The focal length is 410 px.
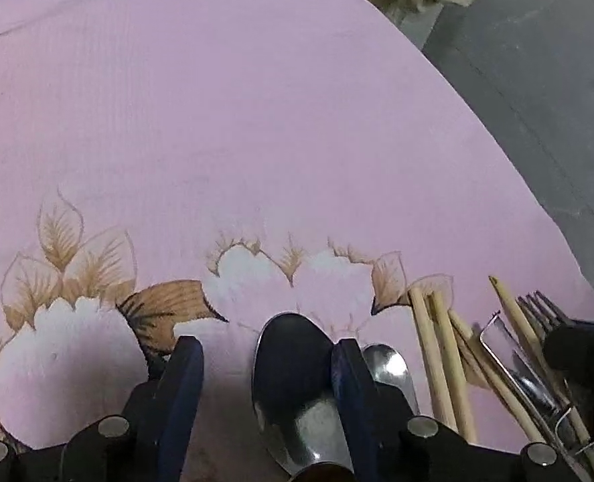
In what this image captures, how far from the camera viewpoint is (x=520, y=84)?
0.626 m

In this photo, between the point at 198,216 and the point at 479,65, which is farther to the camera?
the point at 479,65

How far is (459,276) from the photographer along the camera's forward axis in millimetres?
173

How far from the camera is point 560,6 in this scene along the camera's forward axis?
0.496m

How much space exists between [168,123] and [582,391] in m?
0.228

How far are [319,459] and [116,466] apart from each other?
2.38 inches

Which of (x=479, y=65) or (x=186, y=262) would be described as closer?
(x=186, y=262)

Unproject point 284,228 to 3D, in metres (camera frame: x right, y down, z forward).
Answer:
(-0.005, -0.005, 0.158)

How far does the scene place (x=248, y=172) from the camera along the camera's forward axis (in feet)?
0.553

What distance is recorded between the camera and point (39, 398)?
0.097m

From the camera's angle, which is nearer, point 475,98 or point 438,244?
point 438,244

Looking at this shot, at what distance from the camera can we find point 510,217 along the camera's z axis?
0.692ft

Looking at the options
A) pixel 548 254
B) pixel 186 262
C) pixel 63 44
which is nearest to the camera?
pixel 186 262

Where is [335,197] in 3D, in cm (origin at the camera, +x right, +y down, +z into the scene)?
(1.6, -1.9, 17.6)

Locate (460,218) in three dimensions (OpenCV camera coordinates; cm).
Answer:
(8.2, -1.1, 19.5)

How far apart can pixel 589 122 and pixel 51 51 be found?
0.703 meters

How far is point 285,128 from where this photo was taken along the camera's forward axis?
0.626 feet

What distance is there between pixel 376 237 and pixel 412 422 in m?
0.101

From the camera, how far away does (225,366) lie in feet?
0.398

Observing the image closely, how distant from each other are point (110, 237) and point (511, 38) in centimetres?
75.2

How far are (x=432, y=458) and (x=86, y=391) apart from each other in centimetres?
9.4

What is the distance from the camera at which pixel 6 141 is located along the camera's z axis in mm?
138

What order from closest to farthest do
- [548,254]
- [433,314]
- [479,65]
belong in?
[433,314]
[548,254]
[479,65]
